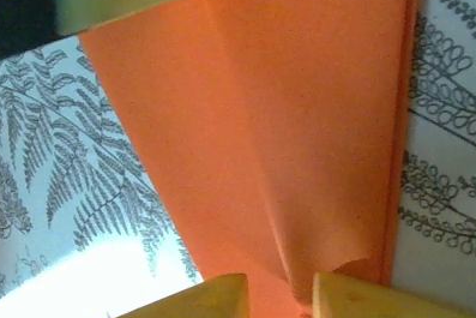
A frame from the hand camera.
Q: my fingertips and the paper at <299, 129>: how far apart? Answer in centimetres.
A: 3.4 centimetres
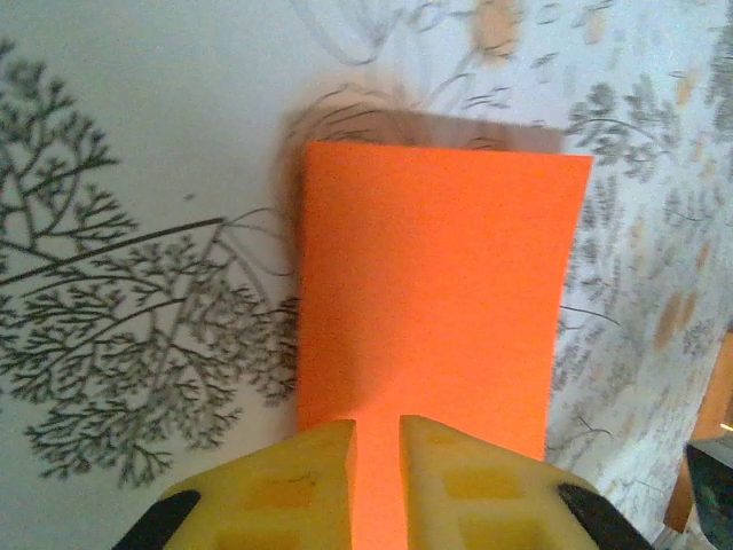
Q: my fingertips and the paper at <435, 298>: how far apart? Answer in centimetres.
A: 3.2 centimetres
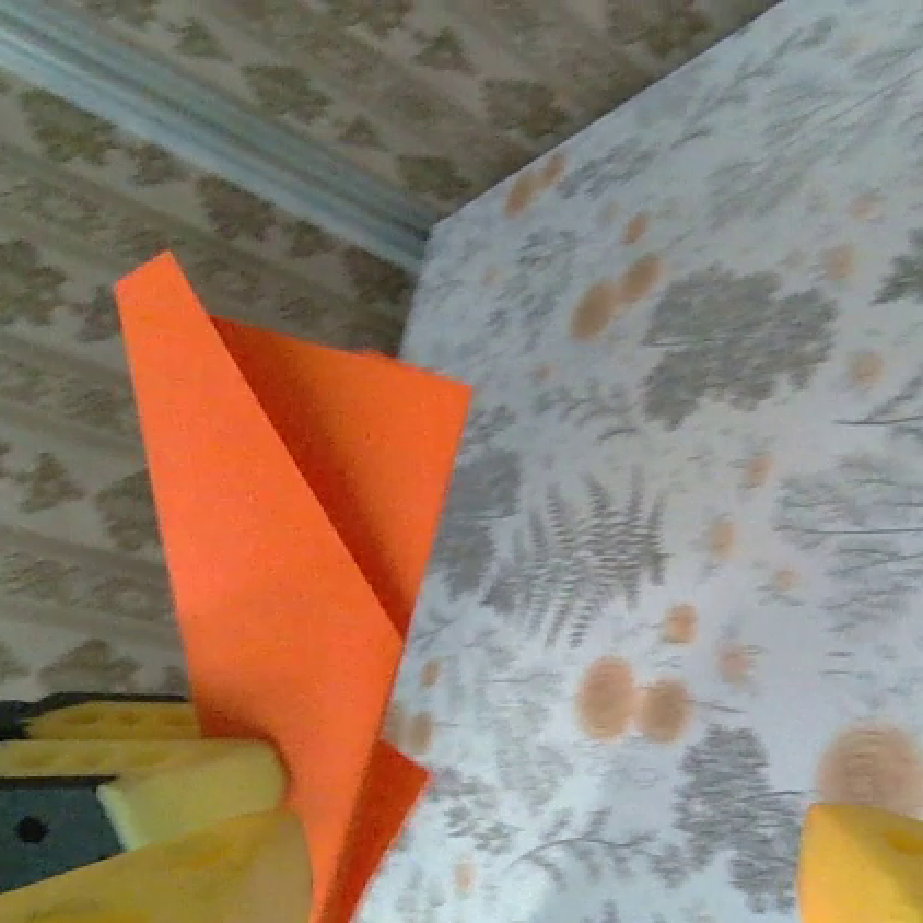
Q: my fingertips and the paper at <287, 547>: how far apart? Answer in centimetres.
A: 11.9 centimetres
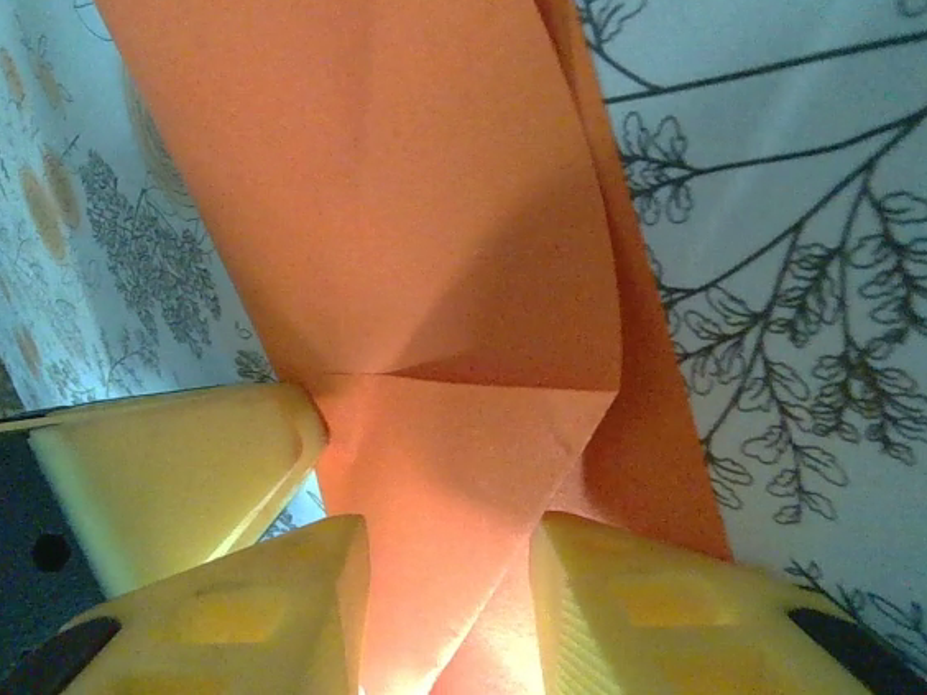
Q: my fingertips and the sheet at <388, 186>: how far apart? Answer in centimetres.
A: 5.3 centimetres
